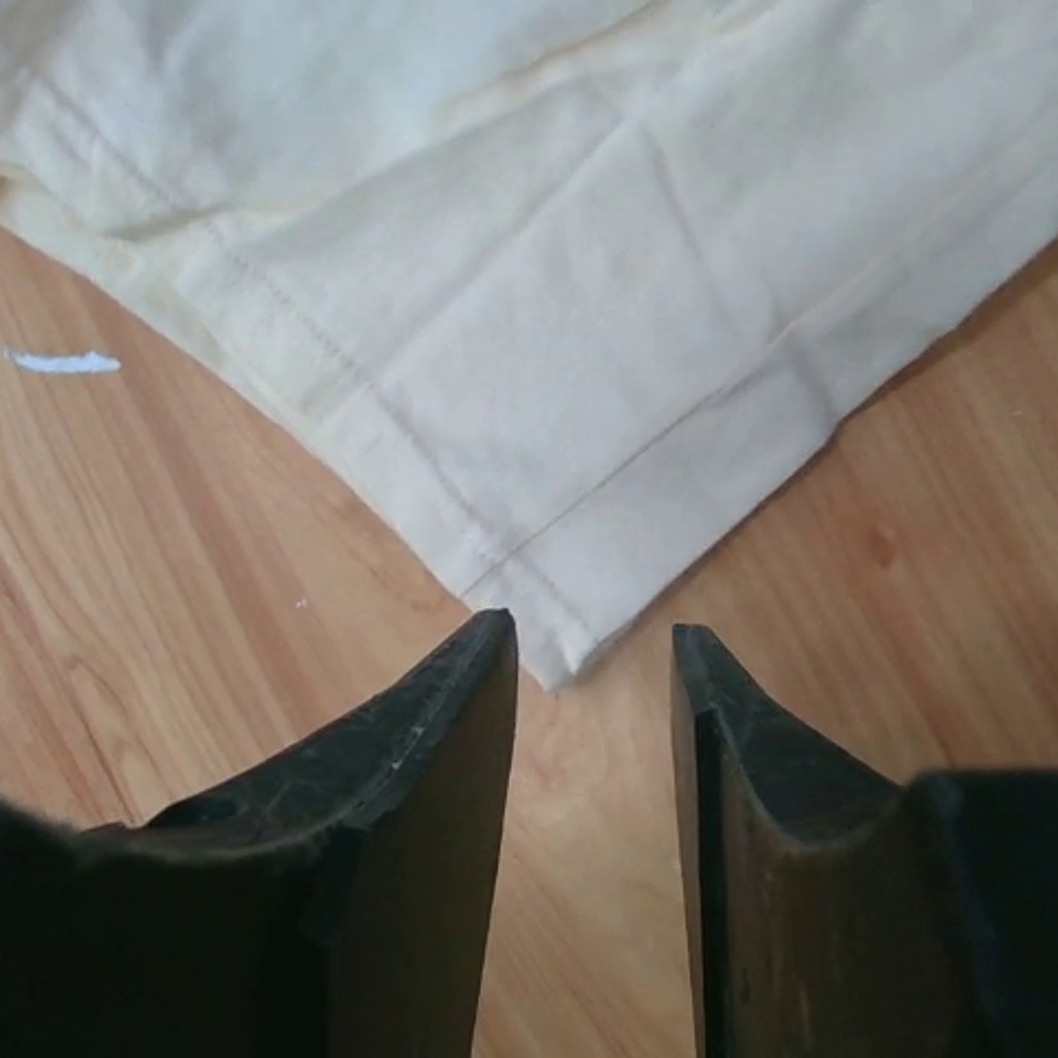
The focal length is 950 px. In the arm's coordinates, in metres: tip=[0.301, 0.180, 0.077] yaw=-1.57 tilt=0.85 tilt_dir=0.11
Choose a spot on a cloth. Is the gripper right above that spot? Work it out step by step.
Cloth: pixel (556, 241)
Spot straight below the gripper: (639, 594)
Offset right in the picture ≈ -0.018 m
Offset up in the picture ≈ 0.078 m
Picture right, in the arm's axes = (cos(yaw), sin(yaw)) = (cos(-1.57), sin(-1.57)) = (0.001, -1.000)
Picture up, in the arm's axes = (-sin(yaw), cos(yaw)) = (1.000, 0.001)
Move = offset right × picture right + offset up × picture up = -0.018 × (0.001, -1.000) + 0.078 × (1.000, 0.001) = (0.078, 0.018) m
Target = tip + move = (0.301, 0.180) + (0.078, 0.018) = (0.379, 0.198) m
Distance to move = √(0.078² + 0.018²) = 0.080 m
Lined up (within 0.02 m)? 0.080 ≥ 0.02, so no
